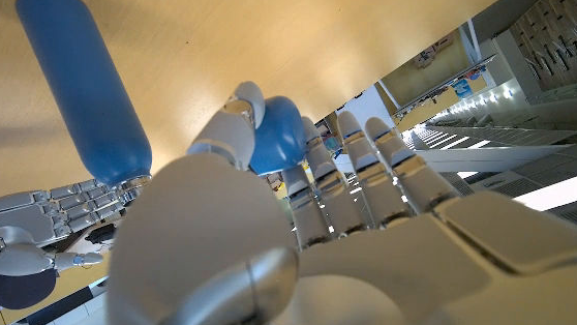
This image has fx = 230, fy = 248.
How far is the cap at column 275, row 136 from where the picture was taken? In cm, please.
roughly 12.6 cm

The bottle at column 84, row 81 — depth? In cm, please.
roughly 25.3 cm

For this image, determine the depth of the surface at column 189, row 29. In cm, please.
roughly 40.2 cm

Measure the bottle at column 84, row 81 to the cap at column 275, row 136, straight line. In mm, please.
roughly 255 mm

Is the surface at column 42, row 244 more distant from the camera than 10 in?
yes

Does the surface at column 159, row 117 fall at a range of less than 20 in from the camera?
no

